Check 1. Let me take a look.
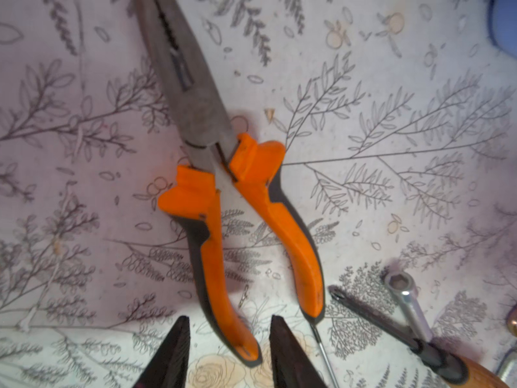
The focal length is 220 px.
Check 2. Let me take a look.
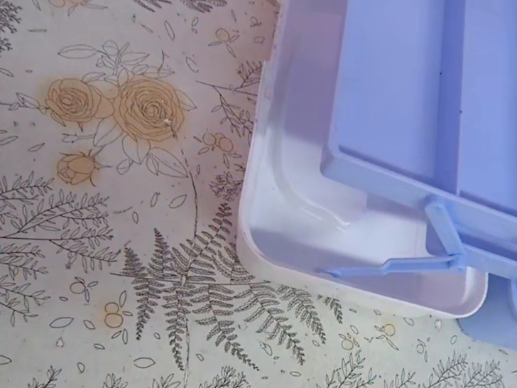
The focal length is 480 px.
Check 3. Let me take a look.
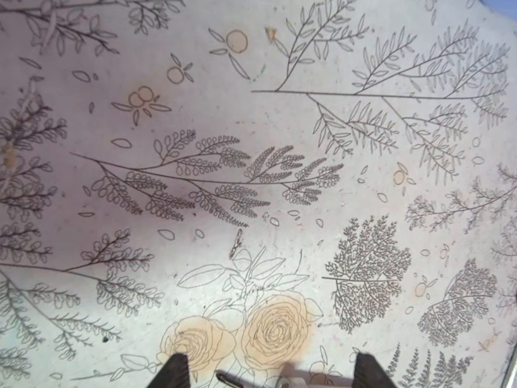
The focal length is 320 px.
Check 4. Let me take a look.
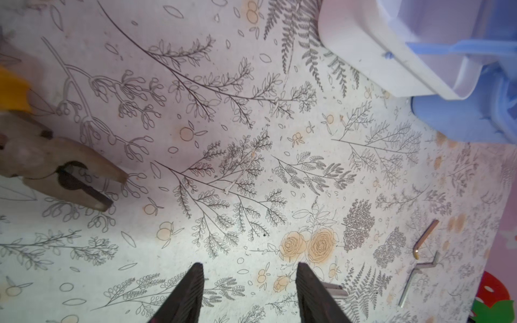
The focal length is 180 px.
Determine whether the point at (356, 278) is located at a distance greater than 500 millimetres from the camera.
no
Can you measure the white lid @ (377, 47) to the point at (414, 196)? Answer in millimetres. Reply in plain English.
Approximately 231 millimetres.
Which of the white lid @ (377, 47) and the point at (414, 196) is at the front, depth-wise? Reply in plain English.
The white lid @ (377, 47) is closer.
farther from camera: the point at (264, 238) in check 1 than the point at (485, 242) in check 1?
no
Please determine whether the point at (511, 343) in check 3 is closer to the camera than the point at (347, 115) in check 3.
no
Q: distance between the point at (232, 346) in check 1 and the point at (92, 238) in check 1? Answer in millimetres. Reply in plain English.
76 millimetres or so.
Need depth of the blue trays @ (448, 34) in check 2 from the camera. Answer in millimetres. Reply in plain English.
Somewhere near 249 millimetres.
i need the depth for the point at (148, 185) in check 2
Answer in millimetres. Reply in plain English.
Close to 306 millimetres.
